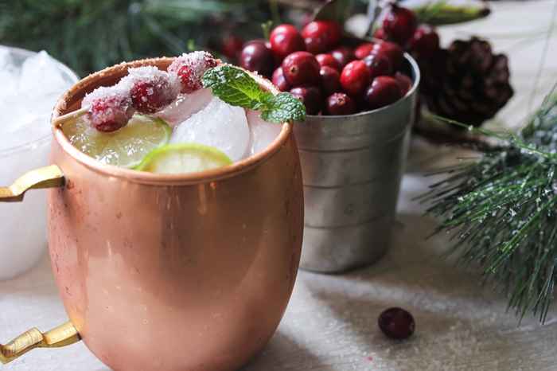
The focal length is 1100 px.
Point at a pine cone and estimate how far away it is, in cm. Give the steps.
Location: (466, 82)
Opposite edges: (422, 83), (508, 80)
Span in the image = sqrt((508 - 422)^2 + (83 - 80)^2) = 86 px
Real span ≈ 4.1 cm
Depth = focal length * real span / span in the image = 1100 * 4.1 / 86 = 52.4 cm
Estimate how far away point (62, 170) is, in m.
0.37
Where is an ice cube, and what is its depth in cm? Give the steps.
Location: (216, 129)
Opposite edges: (176, 126), (249, 133)
Span in the image = sqrt((249 - 176)^2 + (133 - 126)^2) = 73 px
Real span ≈ 2.6 cm
Depth = focal length * real span / span in the image = 1100 * 2.6 / 73 = 39.2 cm
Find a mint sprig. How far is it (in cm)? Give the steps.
Location: (252, 95)
Opposite edges: (204, 73), (305, 119)
Span in the image = sqrt((305 - 204)^2 + (119 - 73)^2) = 111 px
Real span ≈ 3.9 cm
Depth = focal length * real span / span in the image = 1100 * 3.9 / 111 = 38.6 cm
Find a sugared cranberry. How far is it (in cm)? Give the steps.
Location: (150, 88)
Opposite edges: (118, 83), (179, 91)
Span in the image = sqrt((179 - 118)^2 + (91 - 83)^2) = 62 px
Real span ≈ 2.2 cm
Depth = focal length * real span / span in the image = 1100 * 2.2 / 62 = 39.0 cm
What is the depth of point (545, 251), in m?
0.43
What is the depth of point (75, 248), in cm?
37.9
